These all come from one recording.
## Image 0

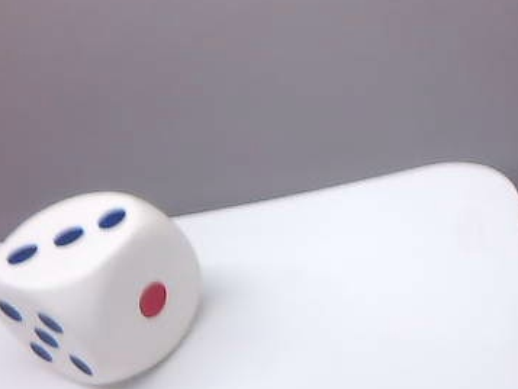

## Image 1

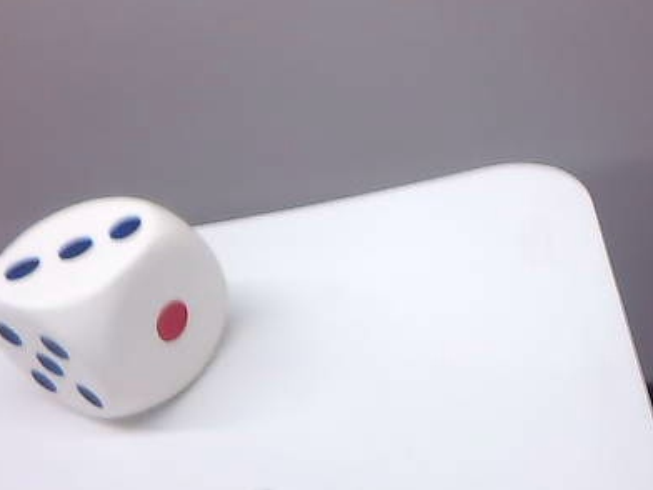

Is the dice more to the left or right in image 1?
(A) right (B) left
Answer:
B
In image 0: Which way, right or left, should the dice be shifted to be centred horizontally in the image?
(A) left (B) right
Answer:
B
